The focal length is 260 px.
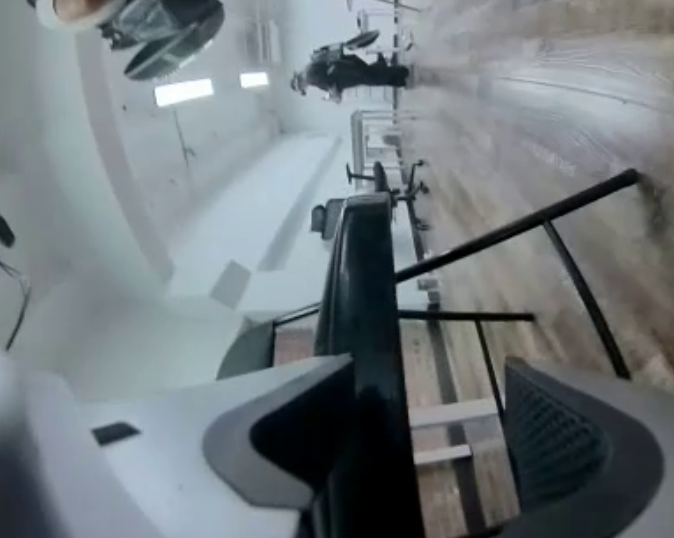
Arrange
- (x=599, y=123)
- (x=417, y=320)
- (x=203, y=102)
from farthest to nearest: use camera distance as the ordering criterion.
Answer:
(x=203, y=102), (x=417, y=320), (x=599, y=123)

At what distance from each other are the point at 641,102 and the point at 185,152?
4.303 meters

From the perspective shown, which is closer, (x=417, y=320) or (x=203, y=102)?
(x=417, y=320)

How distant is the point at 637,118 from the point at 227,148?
4.979m

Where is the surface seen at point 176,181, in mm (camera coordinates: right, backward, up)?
(-2112, -3305, 1032)

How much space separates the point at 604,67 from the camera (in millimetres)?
222

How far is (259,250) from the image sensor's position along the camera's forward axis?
9.269 feet

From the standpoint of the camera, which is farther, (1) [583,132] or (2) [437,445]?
(2) [437,445]

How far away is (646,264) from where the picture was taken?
0.229 metres

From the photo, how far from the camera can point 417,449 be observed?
3.845ft

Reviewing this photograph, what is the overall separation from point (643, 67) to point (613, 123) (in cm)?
11.3

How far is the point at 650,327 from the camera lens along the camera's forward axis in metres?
0.226

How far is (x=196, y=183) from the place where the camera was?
3.647 m

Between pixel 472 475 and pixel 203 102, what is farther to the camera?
pixel 203 102

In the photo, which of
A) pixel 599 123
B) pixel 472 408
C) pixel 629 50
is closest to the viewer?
pixel 629 50

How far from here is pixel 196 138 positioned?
140.07 inches

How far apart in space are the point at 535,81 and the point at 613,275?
21.37 inches

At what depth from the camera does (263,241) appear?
9.665 ft

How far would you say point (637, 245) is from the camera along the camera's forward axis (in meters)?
0.243

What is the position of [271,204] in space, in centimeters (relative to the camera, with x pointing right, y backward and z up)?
(-88.4, -358.1, 82.7)

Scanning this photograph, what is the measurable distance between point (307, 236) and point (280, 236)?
0.309 meters

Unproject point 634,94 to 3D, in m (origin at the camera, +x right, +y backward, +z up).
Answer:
(0.441, -0.185, 0.269)

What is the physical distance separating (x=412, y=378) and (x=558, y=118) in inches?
63.41
